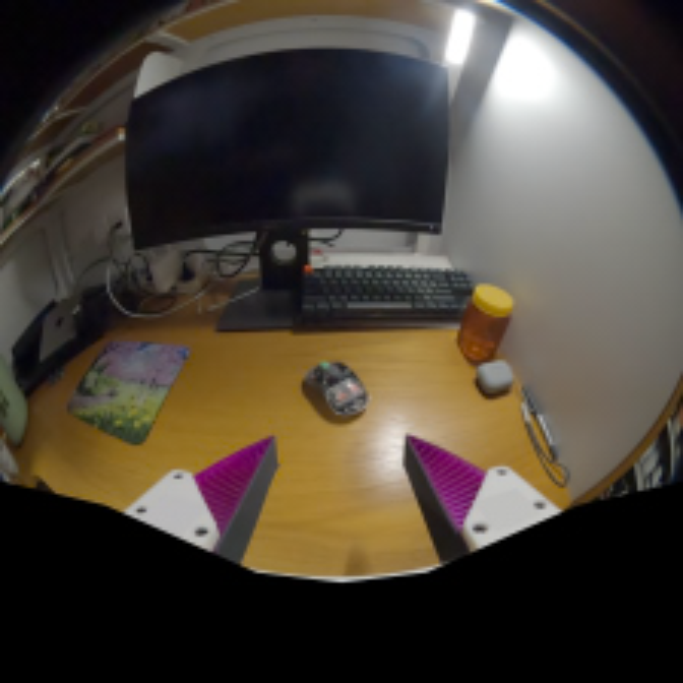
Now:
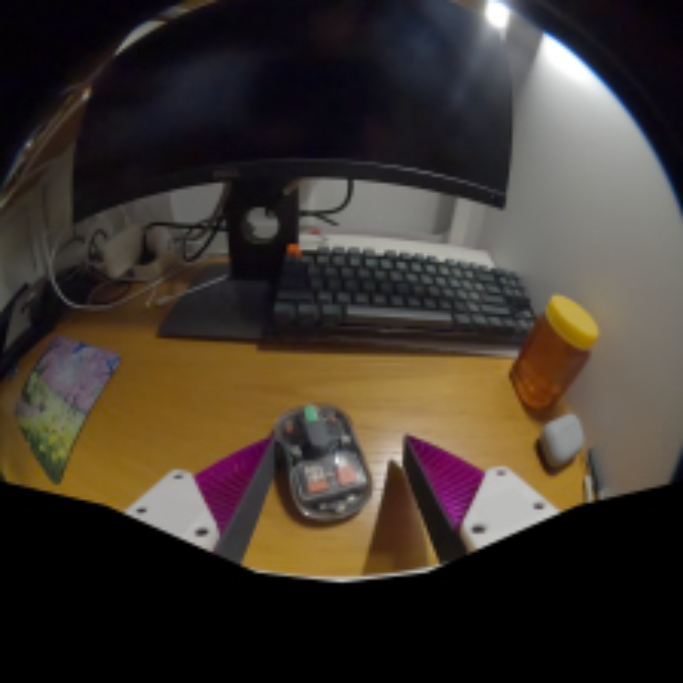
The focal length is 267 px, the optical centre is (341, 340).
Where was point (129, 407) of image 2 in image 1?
[208, 376]
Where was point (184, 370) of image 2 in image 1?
[245, 350]
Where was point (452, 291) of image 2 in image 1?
[413, 288]
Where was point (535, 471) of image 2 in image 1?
[476, 398]
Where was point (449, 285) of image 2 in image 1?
[411, 285]
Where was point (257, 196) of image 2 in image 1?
[281, 233]
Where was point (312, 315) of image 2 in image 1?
[325, 309]
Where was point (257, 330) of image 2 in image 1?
[289, 321]
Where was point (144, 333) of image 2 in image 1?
[206, 330]
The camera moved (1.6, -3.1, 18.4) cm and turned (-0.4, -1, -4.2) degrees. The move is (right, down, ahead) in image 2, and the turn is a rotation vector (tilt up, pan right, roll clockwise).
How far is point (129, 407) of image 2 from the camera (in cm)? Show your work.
In image 1: (208, 376)
Lens distortion: too large to triangulate
Depth ≈ 20.7 cm
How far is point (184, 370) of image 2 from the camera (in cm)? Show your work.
In image 1: (245, 350)
Lens distortion: too large to triangulate
Depth ≈ 25.6 cm
